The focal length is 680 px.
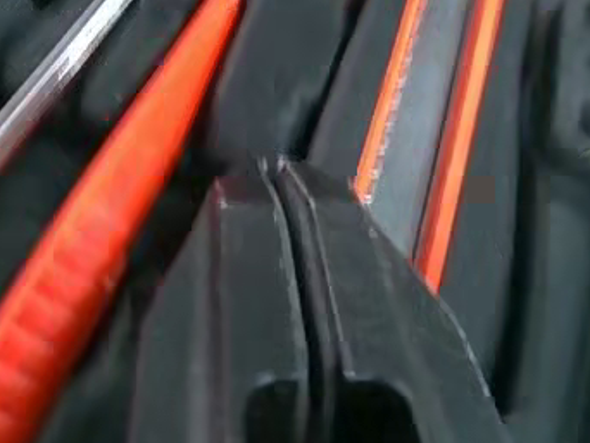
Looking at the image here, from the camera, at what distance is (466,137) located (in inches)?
4.27

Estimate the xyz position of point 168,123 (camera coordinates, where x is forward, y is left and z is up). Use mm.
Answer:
(106, 20, 16)

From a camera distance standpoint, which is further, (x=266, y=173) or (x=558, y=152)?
(x=558, y=152)

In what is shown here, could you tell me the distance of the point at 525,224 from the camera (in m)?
0.122

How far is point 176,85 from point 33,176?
0.095 ft

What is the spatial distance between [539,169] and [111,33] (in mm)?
82

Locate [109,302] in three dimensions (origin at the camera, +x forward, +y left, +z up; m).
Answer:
(0.089, 0.024, -0.011)

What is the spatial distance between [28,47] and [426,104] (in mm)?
70

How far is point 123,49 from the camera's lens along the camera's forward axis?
0.119m

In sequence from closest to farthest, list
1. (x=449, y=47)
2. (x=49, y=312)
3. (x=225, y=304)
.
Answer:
(x=225, y=304) < (x=49, y=312) < (x=449, y=47)

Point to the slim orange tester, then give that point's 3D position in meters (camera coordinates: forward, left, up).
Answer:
[83,305], at (0.085, 0.027, -0.011)

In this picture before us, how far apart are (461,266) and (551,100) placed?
0.155ft

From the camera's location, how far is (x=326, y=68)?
10.9 centimetres

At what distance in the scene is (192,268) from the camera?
68mm

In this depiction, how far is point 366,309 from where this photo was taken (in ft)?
0.207

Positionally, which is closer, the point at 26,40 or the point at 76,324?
the point at 76,324

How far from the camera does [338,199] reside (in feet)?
0.257

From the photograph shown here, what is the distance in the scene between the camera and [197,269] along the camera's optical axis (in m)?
0.067
